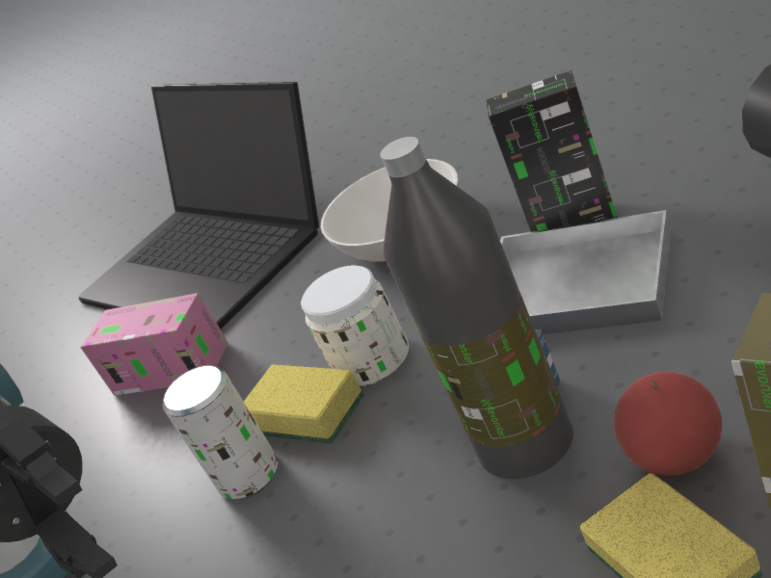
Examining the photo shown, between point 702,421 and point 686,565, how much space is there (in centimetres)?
11.6

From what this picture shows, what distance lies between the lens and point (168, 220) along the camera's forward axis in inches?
62.21

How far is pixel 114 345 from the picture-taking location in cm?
121.1

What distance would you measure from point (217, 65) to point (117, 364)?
1.02 meters

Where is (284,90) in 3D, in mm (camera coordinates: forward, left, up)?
(1345, 127, 251)

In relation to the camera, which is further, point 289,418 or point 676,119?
point 676,119

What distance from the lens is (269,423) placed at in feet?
3.52

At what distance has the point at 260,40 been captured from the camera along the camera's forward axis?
6.979 ft

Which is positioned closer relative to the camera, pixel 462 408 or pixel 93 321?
pixel 462 408

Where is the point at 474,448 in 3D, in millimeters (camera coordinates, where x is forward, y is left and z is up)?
(925, -77, -139)

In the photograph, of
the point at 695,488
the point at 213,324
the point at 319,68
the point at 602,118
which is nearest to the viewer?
the point at 695,488

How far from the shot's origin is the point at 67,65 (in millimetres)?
2527

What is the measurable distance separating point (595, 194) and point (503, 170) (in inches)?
8.90

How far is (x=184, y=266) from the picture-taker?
1.44m

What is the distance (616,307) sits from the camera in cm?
100.9

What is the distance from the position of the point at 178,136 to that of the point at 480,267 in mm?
843

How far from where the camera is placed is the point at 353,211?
133.6cm
